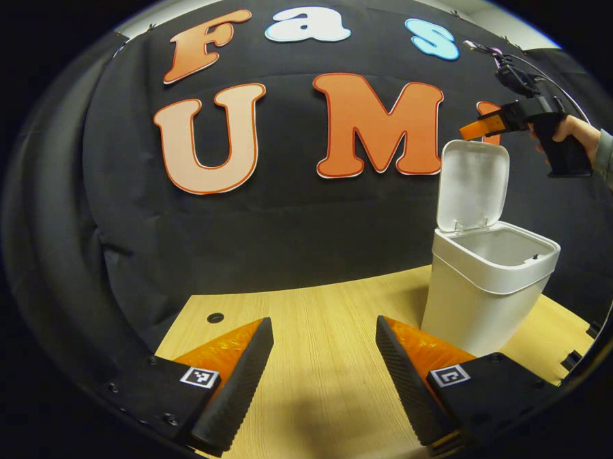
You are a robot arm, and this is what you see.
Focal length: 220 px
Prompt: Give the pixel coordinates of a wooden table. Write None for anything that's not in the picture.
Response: x=322, y=332

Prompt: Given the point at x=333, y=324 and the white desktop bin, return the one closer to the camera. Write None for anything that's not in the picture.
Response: The white desktop bin.

